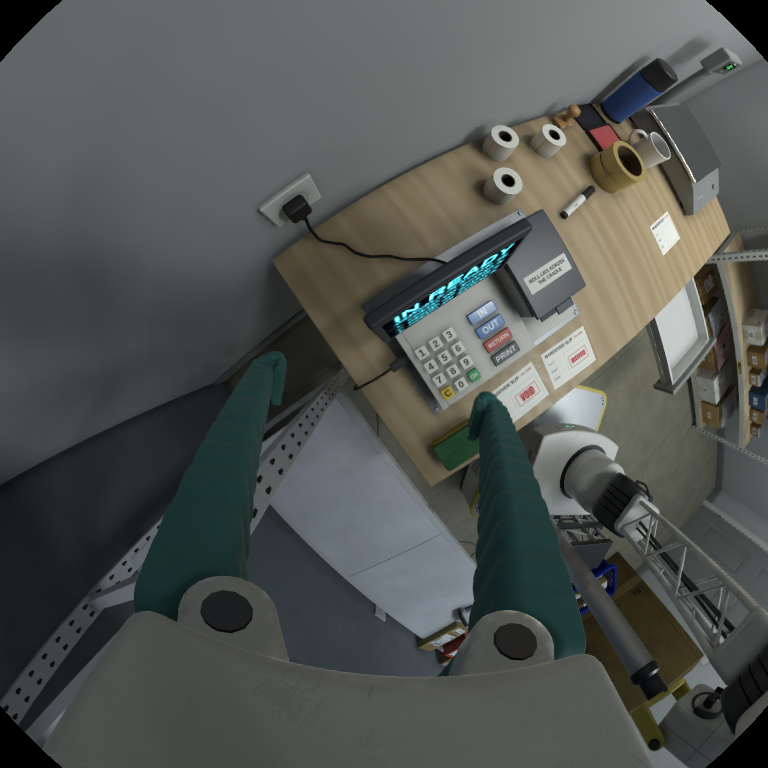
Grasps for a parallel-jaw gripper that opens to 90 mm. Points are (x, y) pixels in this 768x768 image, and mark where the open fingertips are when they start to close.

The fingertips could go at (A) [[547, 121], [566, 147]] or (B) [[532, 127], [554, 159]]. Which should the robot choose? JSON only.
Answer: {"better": "B", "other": "slips"}

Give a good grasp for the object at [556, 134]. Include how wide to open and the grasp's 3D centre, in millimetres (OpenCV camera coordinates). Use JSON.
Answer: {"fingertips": [[533, 129], [561, 154]], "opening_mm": 78, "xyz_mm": [346, -512, 425]}

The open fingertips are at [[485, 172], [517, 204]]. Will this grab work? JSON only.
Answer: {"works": true}

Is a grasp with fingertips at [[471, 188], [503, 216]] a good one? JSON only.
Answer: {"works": false, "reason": "misses"}

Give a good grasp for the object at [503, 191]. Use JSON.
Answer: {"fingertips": [[486, 174], [517, 201]]}

